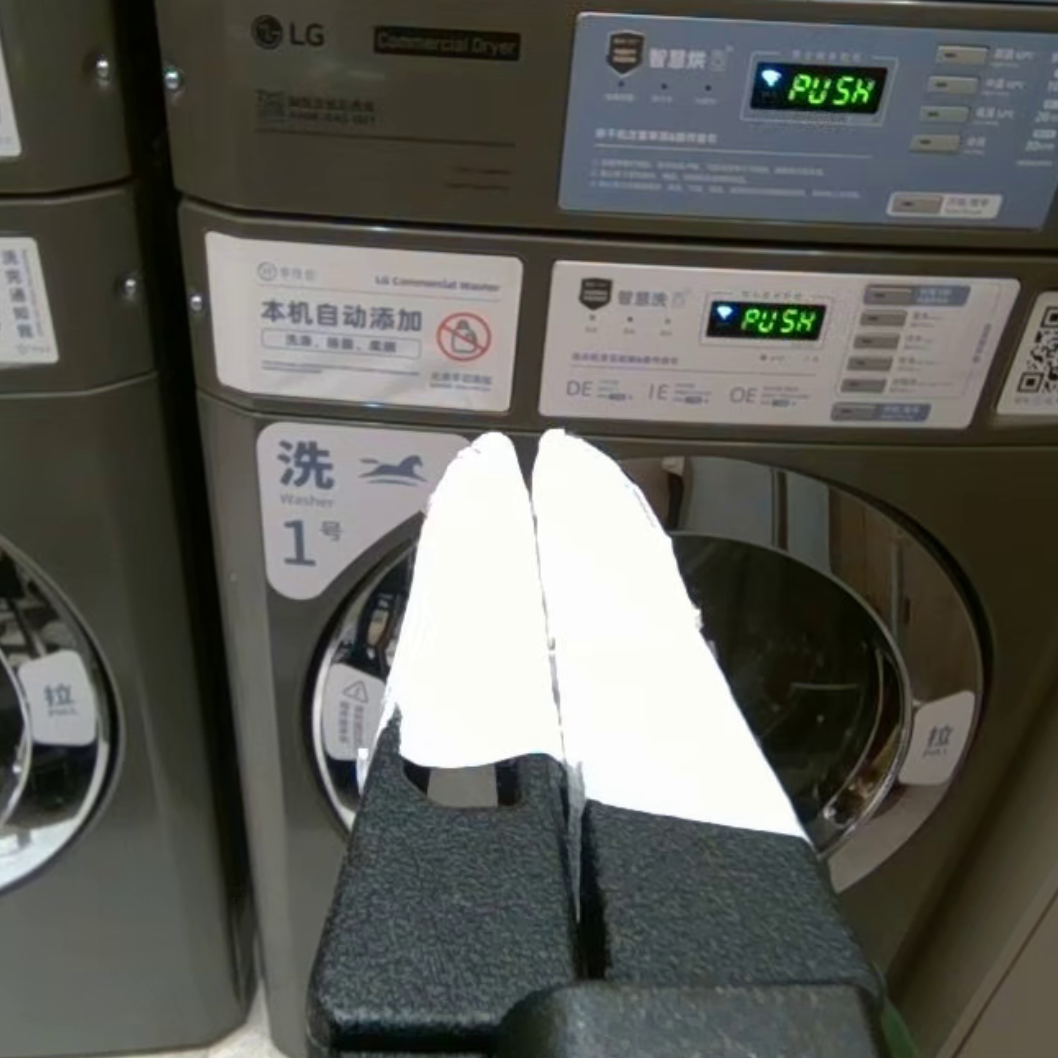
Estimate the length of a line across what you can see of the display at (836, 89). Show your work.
Physical span ≈ 6.7 cm
Edge pixels: (754, 85), (884, 92)
Span in the image = √((884 - 754)² + (92 - 85)²) = 130 px
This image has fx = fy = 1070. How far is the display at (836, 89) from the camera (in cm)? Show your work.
Depth = focal length × physical span / span in the image = 1070 × 6.7 / 130 = 55.1 cm
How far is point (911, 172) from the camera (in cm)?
56.6
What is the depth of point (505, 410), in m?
0.657
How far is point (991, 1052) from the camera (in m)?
1.093
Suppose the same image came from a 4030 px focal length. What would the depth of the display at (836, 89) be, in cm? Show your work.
Depth = focal length × physical span / span in the image = 4030 × 6.7 / 130 = 207.7 cm
